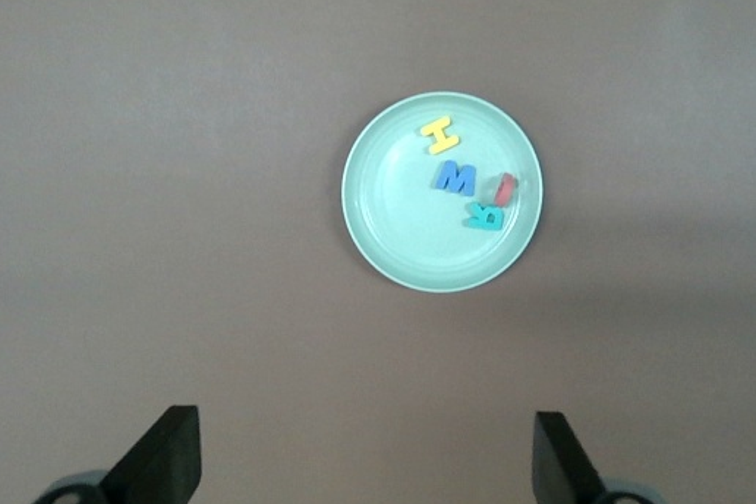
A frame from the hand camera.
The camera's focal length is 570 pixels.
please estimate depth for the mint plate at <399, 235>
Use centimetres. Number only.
59.3
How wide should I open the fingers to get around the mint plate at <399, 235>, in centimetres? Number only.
20.2
